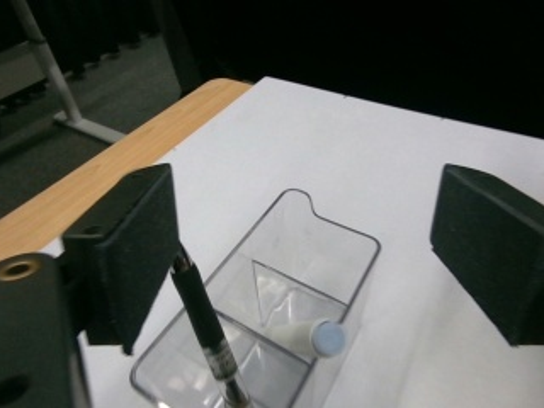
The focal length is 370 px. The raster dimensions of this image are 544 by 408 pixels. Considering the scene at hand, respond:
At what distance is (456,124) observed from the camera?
423mm

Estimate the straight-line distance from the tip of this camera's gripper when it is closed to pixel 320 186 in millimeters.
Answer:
259

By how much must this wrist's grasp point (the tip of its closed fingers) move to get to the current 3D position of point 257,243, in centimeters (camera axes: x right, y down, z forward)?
(-2.0, 2.0, 9.5)

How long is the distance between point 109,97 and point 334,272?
1976mm

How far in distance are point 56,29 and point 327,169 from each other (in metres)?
2.163

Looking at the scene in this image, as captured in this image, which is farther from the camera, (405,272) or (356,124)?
(356,124)

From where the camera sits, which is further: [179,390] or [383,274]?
[383,274]

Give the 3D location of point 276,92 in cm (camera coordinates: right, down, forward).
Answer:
(0.6, -15.2, 50.4)

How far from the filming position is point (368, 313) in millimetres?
266

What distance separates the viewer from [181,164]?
1.335 ft

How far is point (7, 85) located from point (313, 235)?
1685mm

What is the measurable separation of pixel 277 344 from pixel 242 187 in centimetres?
23.3

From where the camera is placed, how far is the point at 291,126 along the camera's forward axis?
443 millimetres

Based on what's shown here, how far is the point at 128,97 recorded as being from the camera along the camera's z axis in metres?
1.888

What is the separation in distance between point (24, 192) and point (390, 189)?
59.08 inches

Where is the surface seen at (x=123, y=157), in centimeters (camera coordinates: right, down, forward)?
(-18.1, -5.7, 45.2)

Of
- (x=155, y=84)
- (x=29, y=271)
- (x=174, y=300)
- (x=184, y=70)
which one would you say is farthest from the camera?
(x=155, y=84)

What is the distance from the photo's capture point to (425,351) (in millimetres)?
243

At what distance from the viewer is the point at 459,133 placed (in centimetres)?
41.2

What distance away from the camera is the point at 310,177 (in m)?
0.377

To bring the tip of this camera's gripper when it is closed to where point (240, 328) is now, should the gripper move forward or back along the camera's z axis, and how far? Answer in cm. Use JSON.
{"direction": "forward", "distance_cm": 5.2}

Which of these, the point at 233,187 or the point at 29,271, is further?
the point at 233,187

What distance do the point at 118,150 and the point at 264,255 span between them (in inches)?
12.77

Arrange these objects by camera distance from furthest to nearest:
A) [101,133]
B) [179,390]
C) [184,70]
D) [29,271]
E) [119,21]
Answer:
[119,21], [101,133], [184,70], [179,390], [29,271]

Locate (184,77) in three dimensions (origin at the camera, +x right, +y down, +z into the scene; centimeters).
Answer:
(-34.9, -50.7, 148.1)

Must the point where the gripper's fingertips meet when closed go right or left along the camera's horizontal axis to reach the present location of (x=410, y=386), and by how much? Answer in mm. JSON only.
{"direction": "right", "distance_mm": 75}

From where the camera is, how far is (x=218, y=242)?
1.062 ft
